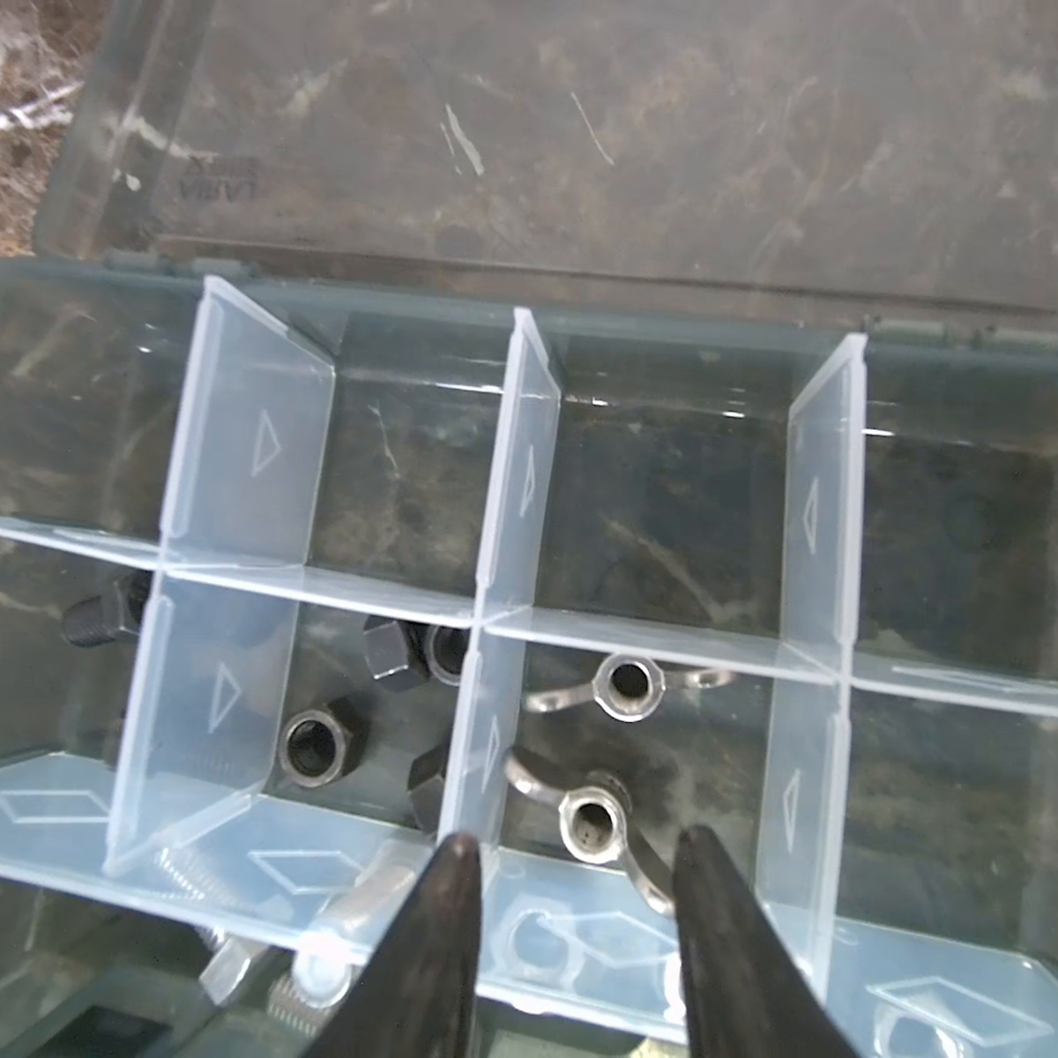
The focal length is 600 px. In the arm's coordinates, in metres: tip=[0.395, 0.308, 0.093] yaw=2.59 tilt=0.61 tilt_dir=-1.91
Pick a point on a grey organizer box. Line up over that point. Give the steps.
Grey organizer box: pixel (159, 828)
Where the gripper would land: (612, 746)
Error right in the image: about -0.100 m
Error up in the image: about -0.009 m
Image right, in the arm's axes = (cos(yaw), sin(yaw)) = (cos(2.59), sin(2.59)) = (-0.852, 0.524)
Image up, in the arm's axes = (-sin(yaw), cos(yaw)) = (-0.524, -0.852)
Move = error right * image right + error up * image up = -0.100 * (-0.852, 0.524) + (-0.009) * (-0.524, -0.852) = (0.090, -0.045) m
Target = tip + move = (0.395, 0.308) + (0.090, -0.045) = (0.485, 0.263) m
Length of the move = sqrt(0.090^2 + (-0.045)^2) = 0.101 m
Lined up before moving (within 0.02 m)? 0.101 >= 0.02, so no
